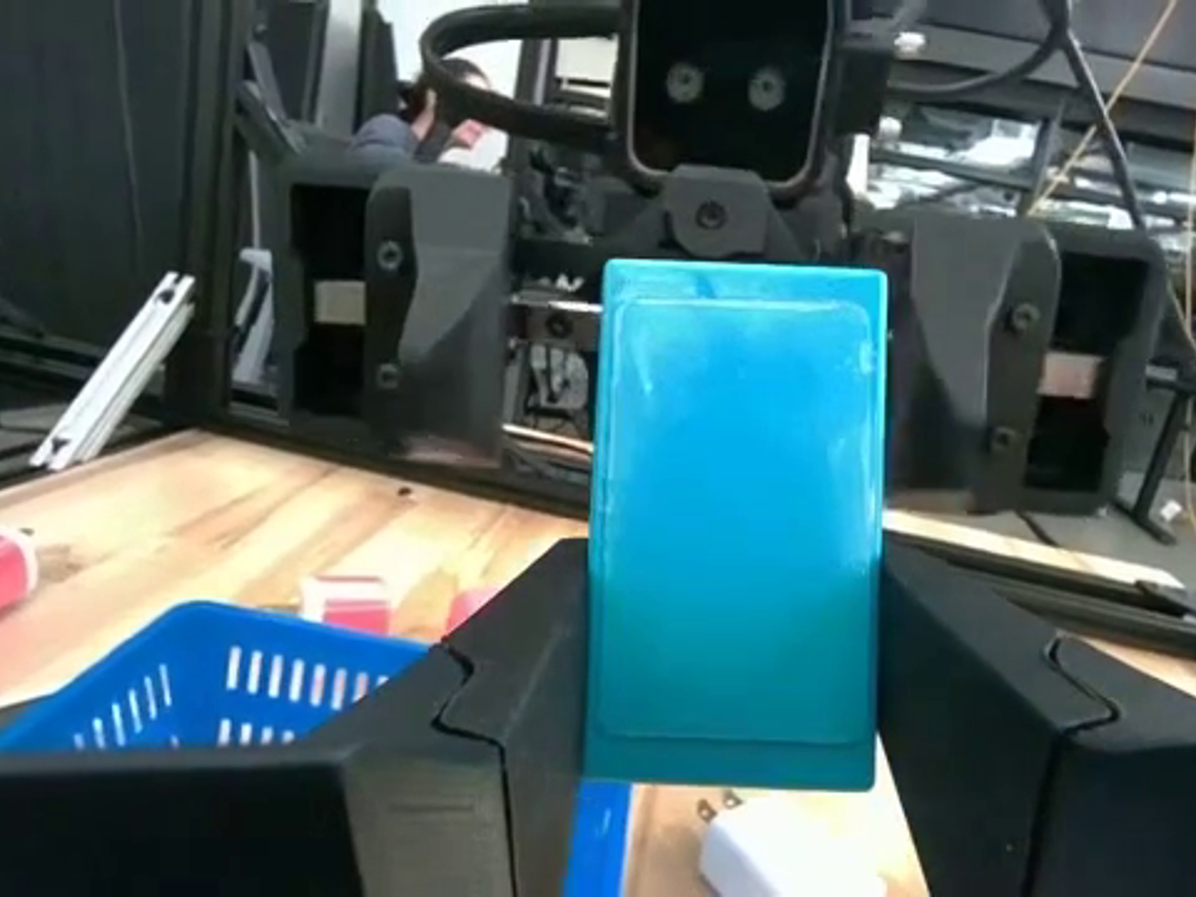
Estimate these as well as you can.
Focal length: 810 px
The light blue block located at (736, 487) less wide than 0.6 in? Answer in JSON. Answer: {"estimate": false}
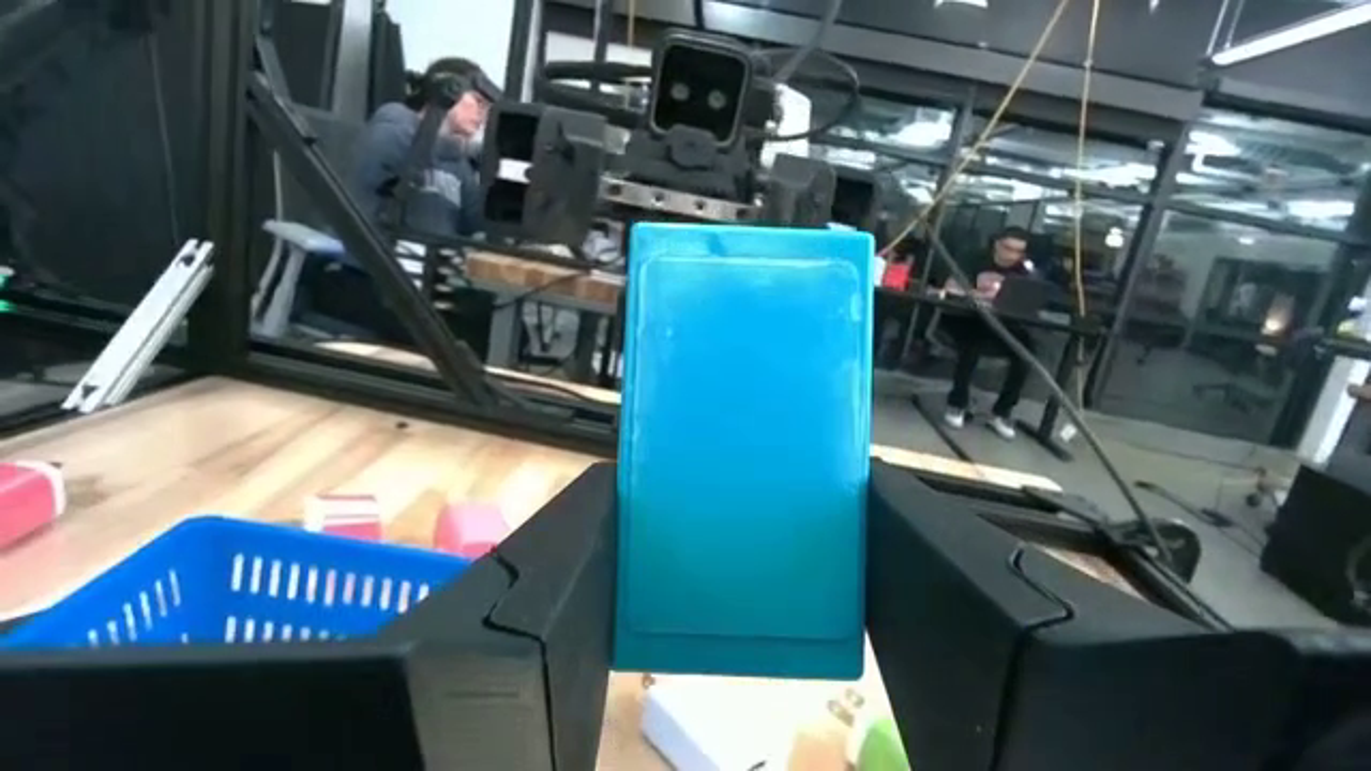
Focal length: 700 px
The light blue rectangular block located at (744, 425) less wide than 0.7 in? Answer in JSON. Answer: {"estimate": false}
